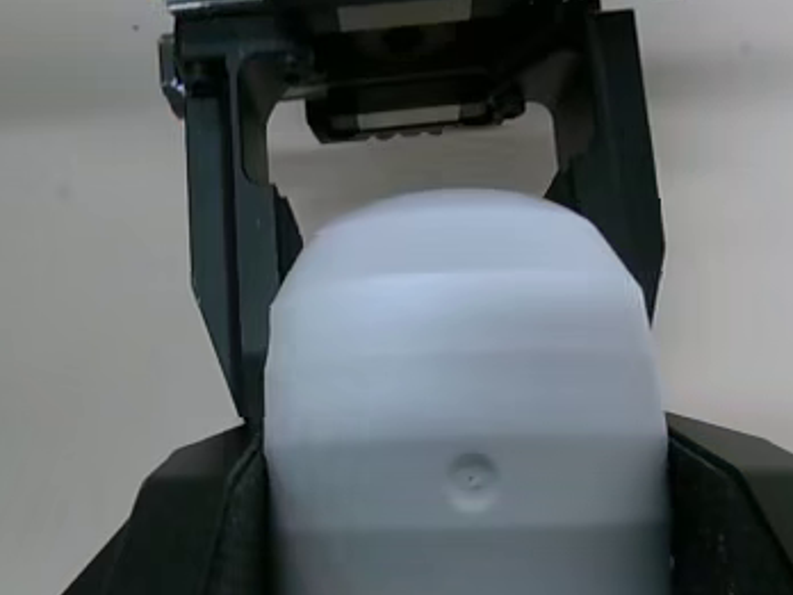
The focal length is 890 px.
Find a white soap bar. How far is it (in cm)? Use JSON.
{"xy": [468, 436], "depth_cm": 8.2}
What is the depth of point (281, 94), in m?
0.15
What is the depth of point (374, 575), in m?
0.08
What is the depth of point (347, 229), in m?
0.09
